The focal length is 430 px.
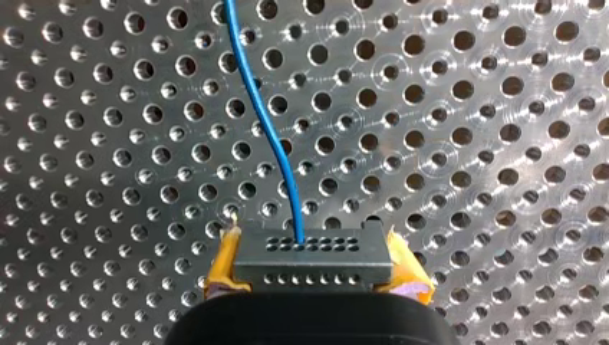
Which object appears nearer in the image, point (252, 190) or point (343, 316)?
point (343, 316)

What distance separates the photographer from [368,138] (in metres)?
0.199

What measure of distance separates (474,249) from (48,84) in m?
0.218

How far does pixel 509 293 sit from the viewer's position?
215mm

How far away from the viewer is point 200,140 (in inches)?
8.10

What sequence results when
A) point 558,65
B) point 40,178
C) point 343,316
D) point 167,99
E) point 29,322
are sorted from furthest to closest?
point 29,322
point 40,178
point 167,99
point 558,65
point 343,316

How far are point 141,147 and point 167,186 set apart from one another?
2.2 centimetres

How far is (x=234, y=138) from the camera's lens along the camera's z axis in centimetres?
20.4

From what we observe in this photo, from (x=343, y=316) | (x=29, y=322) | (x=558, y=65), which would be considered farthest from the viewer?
(x=29, y=322)

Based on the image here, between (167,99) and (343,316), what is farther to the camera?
(167,99)

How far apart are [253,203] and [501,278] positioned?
0.415 ft

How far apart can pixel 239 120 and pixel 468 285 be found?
138 millimetres

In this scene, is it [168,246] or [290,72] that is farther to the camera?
[168,246]

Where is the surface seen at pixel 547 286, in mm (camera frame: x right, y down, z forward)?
(119, 50, 214)

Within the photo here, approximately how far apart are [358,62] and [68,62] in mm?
134

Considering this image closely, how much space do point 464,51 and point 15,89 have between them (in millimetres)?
208

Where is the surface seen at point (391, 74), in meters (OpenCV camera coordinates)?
(0.037, -0.049, 0.191)

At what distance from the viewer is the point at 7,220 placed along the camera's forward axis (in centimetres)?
23.2

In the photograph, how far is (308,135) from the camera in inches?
7.86

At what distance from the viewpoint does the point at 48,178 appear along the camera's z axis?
0.727ft

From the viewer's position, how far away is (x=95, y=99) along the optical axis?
0.683ft

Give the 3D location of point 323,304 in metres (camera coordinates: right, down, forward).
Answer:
(0.003, 0.021, 0.076)

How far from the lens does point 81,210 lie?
0.225 metres
